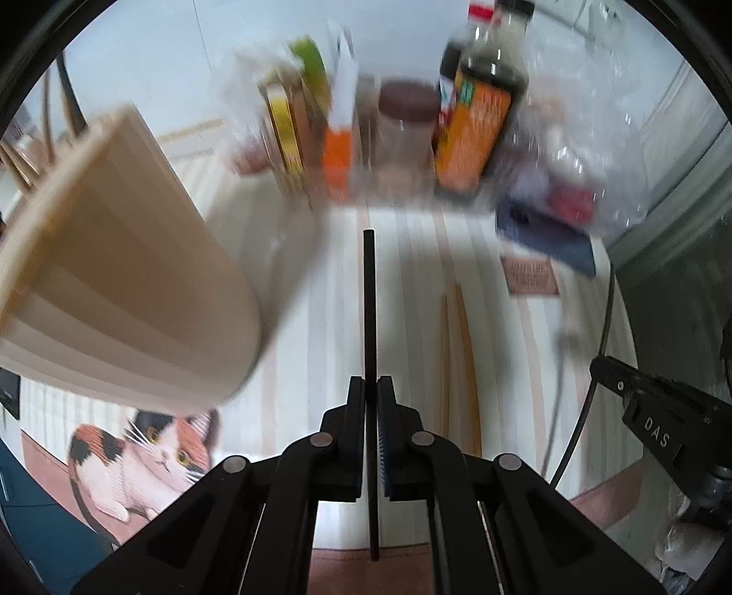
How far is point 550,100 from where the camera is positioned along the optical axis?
180mm

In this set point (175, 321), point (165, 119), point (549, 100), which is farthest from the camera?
point (165, 119)

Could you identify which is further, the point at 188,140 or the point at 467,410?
the point at 188,140

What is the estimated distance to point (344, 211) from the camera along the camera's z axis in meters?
0.29

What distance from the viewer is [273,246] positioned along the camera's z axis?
275 millimetres

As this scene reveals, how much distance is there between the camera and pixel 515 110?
205 millimetres

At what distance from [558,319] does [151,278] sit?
0.35 metres

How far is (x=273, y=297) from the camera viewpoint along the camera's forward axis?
0.840 ft

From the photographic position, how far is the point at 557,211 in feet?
0.92

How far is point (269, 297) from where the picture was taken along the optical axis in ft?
0.84

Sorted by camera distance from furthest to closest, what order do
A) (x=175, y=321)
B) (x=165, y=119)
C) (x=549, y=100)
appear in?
1. (x=165, y=119)
2. (x=549, y=100)
3. (x=175, y=321)

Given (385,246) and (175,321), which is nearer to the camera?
(175,321)

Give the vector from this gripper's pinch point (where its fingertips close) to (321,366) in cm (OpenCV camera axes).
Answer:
(-3.9, 1.5, 10.6)

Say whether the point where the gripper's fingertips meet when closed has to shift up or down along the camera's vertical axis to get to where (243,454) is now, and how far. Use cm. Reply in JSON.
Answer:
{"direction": "down", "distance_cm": 9.4}

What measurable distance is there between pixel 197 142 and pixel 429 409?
480mm

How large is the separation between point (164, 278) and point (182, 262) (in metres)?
0.02

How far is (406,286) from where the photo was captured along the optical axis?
0.27 m

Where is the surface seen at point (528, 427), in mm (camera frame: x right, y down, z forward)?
(157, 115, 223)

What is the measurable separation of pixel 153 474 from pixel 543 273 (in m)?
0.48

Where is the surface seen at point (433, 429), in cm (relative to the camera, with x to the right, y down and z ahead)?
(5.7, 10.5, 22.4)

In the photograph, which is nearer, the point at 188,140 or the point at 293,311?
the point at 293,311

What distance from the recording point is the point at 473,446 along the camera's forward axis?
0.714 feet

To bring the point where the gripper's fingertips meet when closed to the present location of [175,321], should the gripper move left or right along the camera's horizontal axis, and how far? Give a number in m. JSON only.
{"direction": "left", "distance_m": 0.098}

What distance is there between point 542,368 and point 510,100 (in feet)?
0.85

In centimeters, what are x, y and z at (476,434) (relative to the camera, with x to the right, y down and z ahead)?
(9.9, 11.3, 22.1)

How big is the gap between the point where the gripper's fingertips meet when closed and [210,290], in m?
0.11

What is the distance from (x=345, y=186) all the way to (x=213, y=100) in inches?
9.88
